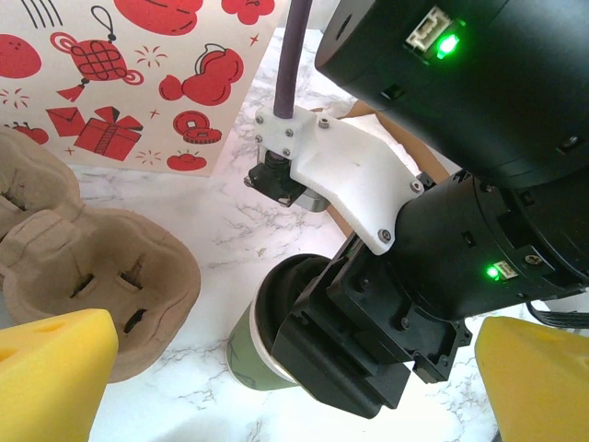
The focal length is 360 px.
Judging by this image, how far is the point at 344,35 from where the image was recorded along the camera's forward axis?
0.077 m

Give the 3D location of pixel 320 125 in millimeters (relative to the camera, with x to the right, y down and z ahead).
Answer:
(14, -46, 179)

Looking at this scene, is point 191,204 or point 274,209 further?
point 274,209

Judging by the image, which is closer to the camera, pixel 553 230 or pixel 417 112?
pixel 417 112

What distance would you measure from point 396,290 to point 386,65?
10.1 cm

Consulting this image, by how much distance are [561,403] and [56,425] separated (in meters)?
0.098

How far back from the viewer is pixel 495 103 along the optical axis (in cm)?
7.3

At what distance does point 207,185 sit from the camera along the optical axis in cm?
41.3

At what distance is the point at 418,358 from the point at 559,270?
6.1cm

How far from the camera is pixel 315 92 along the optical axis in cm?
62.0

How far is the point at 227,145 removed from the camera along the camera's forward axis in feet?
1.514

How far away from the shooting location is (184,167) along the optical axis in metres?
0.397

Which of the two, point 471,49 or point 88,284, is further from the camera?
point 88,284

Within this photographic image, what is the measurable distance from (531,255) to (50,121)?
1.182 ft

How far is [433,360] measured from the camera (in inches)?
5.72

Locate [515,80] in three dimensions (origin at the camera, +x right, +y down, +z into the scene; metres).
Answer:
(0.043, -0.027, 0.069)

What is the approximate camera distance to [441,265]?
5.35 inches

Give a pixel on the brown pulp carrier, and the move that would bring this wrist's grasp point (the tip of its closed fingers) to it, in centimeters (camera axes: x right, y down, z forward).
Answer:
(101, 276), offset (-14.9, 1.5, 18.2)
